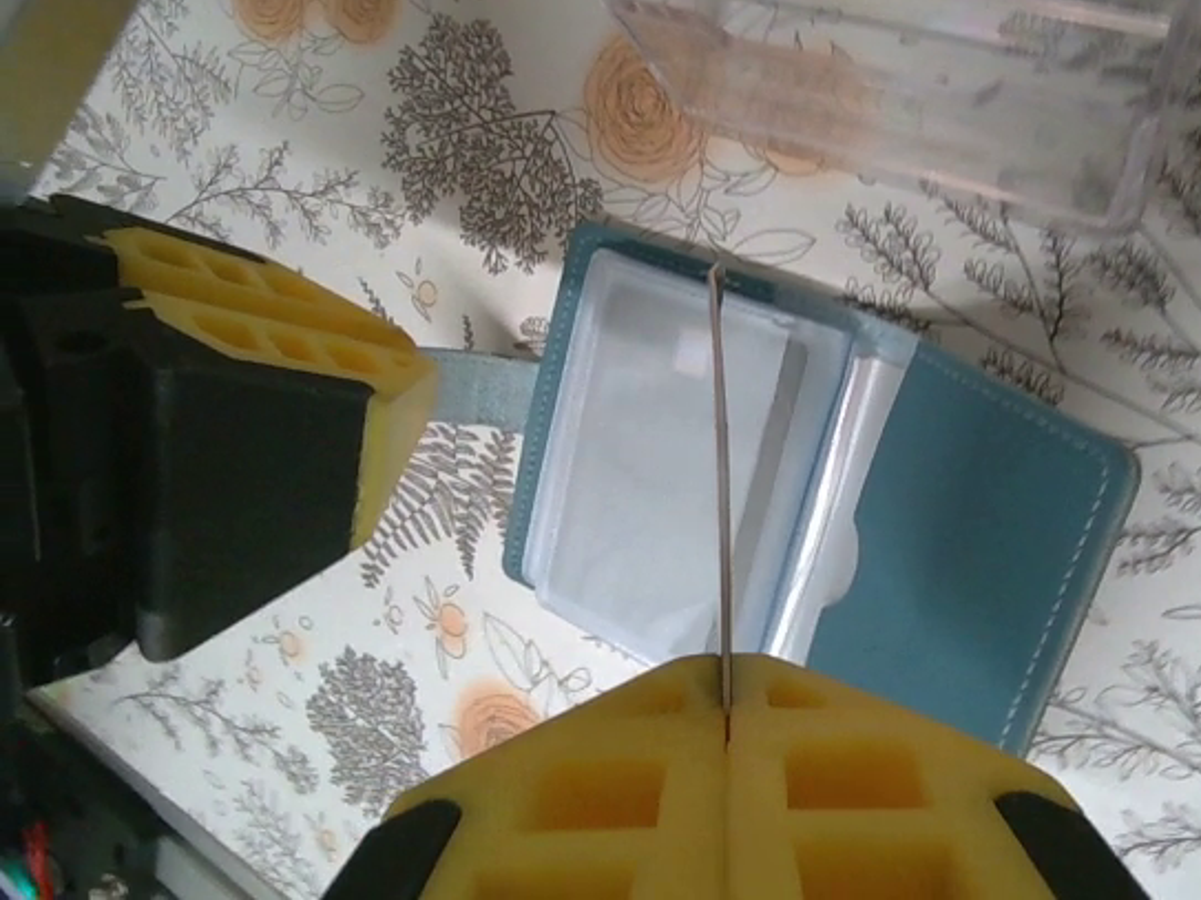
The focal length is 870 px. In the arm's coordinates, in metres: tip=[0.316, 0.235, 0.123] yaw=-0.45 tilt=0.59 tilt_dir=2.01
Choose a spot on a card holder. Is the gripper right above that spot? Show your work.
Card holder: at (925, 518)
Spot straight below the gripper: (920, 518)
Offset right in the image ≈ 0.001 m
Offset up in the image ≈ 0.000 m
Image right, in the arm's axes = (cos(yaw), sin(yaw)) = (cos(-0.45), sin(-0.45)) = (0.900, -0.435)
Image up, in the arm's axes = (-sin(yaw), cos(yaw)) = (0.435, 0.900)
Move = offset right × image right + offset up × image up = 0.001 × (0.900, -0.435) + 0.000 × (0.435, 0.900) = (0.001, 0.000) m
New position = tip + move = (0.316, 0.235) + (0.001, 0.000) = (0.317, 0.235) m
Distance to move = √(0.001² + 0.000²) = 0.001 m
Lined up (within 0.02 m)? 0.001 < 0.02, so yes
